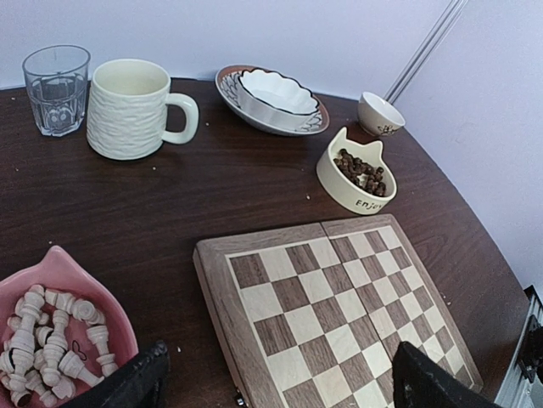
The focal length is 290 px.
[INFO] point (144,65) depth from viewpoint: 11.2in
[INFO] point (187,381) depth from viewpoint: 7.5in
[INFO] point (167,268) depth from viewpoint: 9.6in
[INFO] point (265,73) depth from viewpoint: 18.3in
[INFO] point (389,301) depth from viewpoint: 11.5in
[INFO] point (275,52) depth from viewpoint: 20.5in
